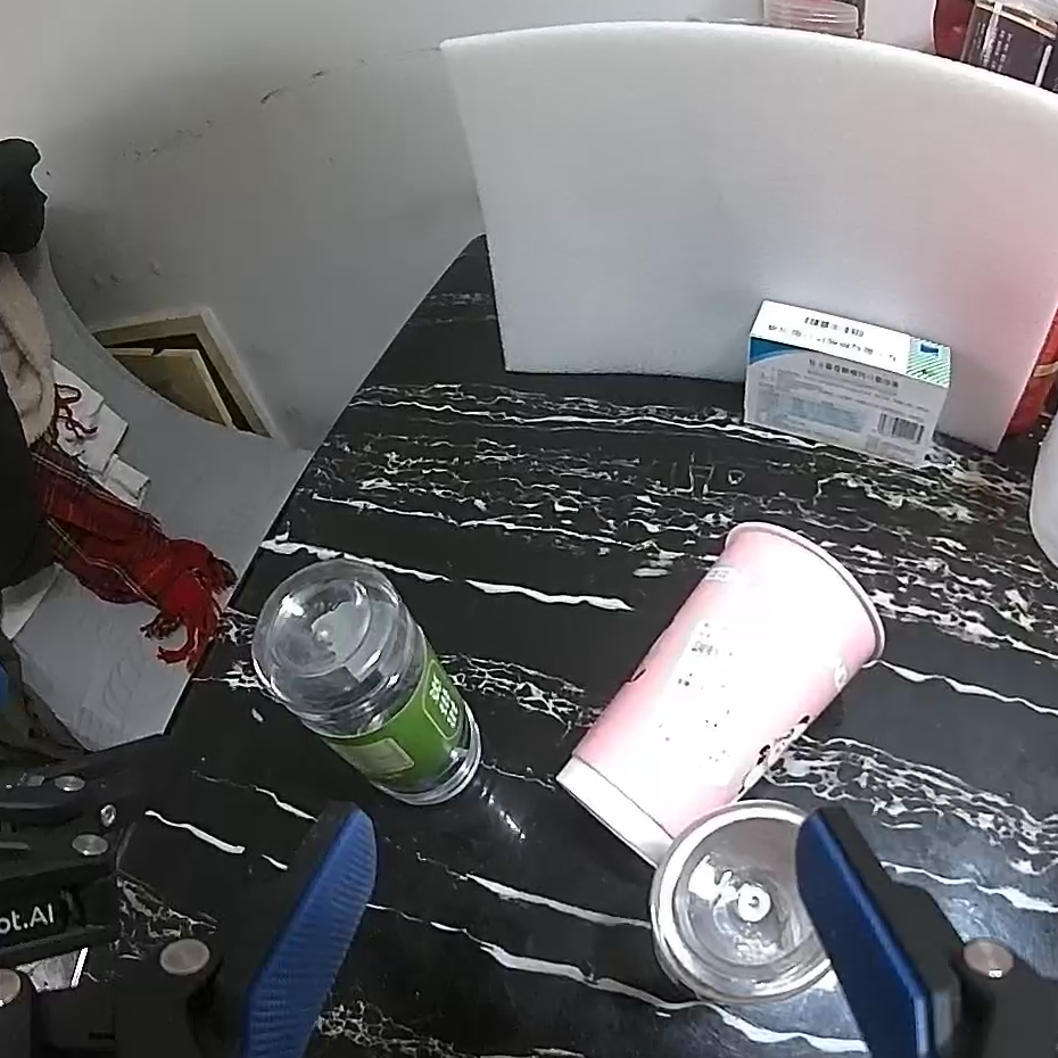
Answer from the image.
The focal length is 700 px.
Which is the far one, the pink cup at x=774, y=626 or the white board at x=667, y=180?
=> white board
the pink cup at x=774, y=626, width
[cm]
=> 7.0
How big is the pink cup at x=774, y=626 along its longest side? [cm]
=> 14.2
